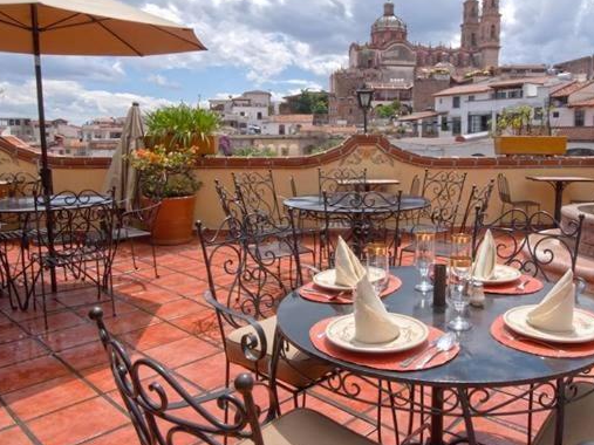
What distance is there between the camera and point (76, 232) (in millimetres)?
4234

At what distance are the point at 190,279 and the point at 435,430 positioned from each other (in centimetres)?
322

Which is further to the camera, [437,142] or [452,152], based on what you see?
[437,142]

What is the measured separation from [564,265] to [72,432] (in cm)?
349

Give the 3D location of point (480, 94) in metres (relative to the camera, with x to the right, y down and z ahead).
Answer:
(14.65, -10.20, 36.16)

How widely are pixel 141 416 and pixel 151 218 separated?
3535mm

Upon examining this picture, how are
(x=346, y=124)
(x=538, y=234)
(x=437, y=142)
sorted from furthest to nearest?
(x=346, y=124), (x=437, y=142), (x=538, y=234)

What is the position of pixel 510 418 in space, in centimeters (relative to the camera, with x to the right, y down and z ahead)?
(101, 92, 222)

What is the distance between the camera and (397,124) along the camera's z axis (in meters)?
44.7

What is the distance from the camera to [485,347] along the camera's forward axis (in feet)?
4.50

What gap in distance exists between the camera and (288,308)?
1760 millimetres

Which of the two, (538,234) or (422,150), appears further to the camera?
(422,150)

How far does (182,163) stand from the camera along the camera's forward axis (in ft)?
18.9

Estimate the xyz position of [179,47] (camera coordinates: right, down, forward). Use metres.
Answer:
(-1.05, -1.63, 4.52)

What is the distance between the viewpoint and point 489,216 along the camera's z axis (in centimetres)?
625

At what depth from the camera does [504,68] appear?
48388 millimetres

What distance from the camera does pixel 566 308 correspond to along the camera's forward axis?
138 cm

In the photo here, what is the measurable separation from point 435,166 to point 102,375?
4.59 metres

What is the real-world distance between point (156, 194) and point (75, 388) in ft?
10.4

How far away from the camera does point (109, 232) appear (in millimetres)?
3713

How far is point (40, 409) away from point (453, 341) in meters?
2.10

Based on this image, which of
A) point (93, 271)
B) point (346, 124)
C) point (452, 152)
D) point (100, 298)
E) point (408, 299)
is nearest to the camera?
point (408, 299)

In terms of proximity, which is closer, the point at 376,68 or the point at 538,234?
the point at 538,234
